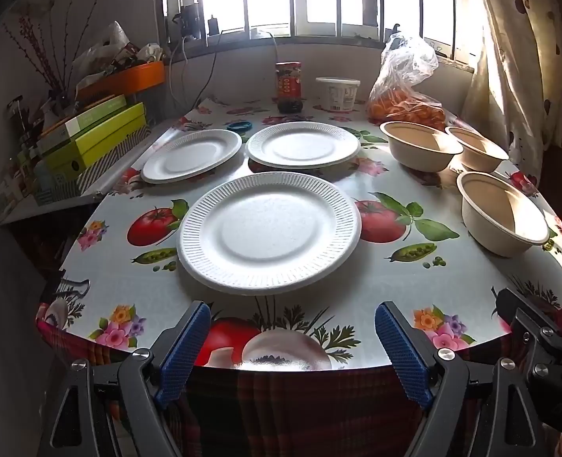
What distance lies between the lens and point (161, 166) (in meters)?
0.372

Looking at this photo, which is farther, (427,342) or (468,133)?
(468,133)

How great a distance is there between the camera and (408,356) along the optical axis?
0.231 ft

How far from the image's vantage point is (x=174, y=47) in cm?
57.5

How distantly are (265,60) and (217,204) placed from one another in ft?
2.012

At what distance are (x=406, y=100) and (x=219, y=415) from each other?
659mm

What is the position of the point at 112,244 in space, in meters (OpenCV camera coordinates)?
(-0.203, 0.016, 0.241)

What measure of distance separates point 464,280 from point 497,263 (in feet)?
0.202

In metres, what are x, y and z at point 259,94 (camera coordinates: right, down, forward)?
(-0.073, -0.439, 0.707)

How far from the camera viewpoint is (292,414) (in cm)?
12.3

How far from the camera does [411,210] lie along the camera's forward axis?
24.5 cm

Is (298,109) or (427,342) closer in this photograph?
(427,342)

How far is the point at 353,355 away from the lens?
0.438ft

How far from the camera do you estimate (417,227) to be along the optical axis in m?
0.223

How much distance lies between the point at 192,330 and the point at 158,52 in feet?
2.647

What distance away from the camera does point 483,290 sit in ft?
0.508

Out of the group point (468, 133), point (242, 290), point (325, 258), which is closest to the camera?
point (242, 290)
